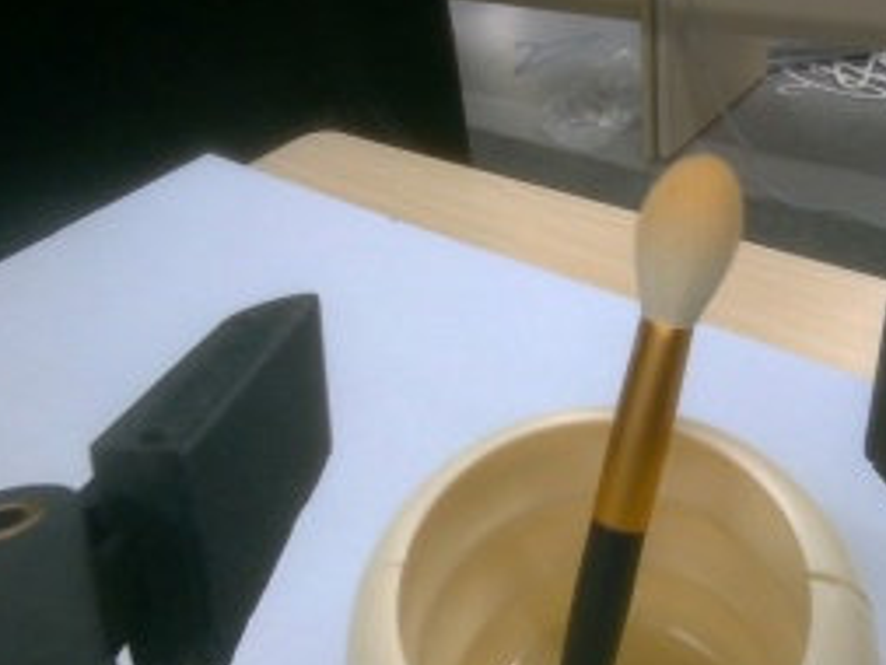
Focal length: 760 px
Compared with the thin dark blue brush handle @ (614, 547), which side is the cream holder @ (754, 621) on in the image, left or right?
right
With the cream holder @ (754, 621) as the fixed target, is the gold ferrule @ (660, 351) moved down or up in the image?
down
Is the gold ferrule @ (660, 351) narrow enough for the jaws at an opening of 0.03 meters?
yes
To drag the gold ferrule @ (660, 351) across to the thin dark blue brush handle @ (614, 547), does it go up or down in the image?
down
Which direction must the gold ferrule @ (660, 351) be moved, horizontally, to be centred in the photograph?
left
